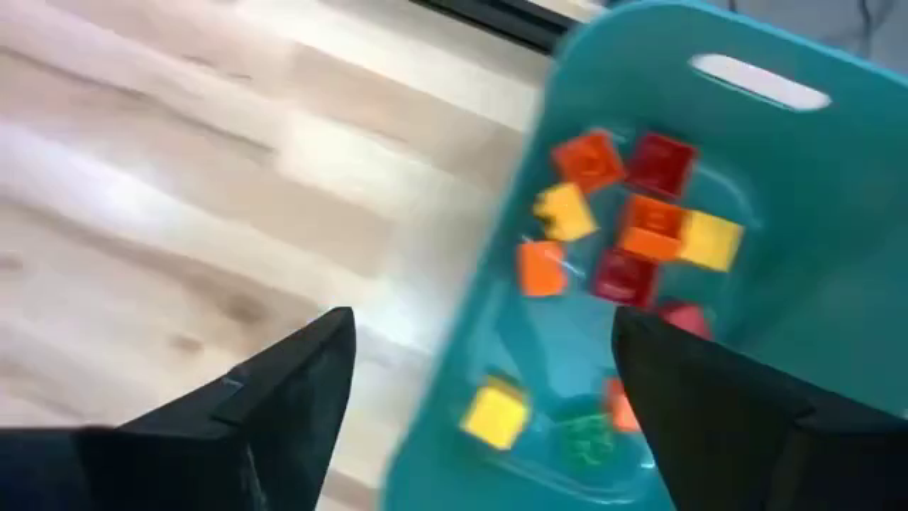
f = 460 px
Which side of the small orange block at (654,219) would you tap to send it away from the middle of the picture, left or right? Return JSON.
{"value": "left"}
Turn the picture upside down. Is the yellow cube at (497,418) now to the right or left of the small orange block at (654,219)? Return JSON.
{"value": "right"}
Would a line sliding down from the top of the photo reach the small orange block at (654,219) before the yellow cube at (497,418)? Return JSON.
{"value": "yes"}
